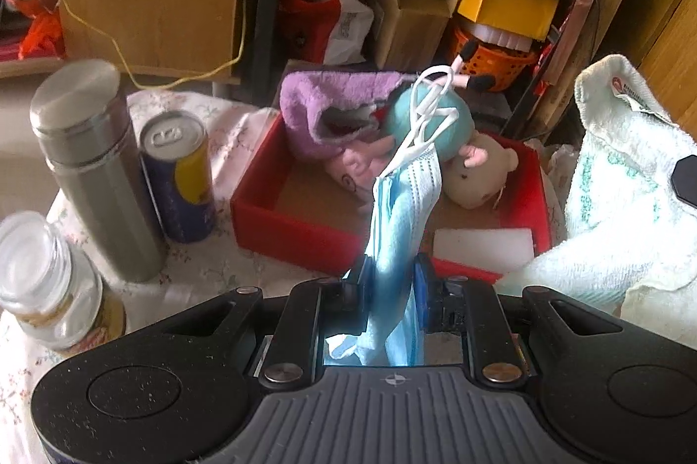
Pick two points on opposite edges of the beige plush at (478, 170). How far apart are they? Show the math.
Physical size ≈ 8.1 cm
Edges: (450, 199), (502, 146)
Size in pixels = √((502 − 450)² + (199 − 146)²) = 74 px
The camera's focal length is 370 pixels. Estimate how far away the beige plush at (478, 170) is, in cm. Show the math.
Depth = focal length × physical size / size in pixels = 370 × 8.1 / 74 = 40.5 cm
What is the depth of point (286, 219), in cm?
27.0
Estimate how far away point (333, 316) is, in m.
0.09
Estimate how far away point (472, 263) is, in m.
0.33
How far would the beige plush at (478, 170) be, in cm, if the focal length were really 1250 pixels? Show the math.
Depth = focal length × physical size / size in pixels = 1250 × 8.1 / 74 = 136.8 cm
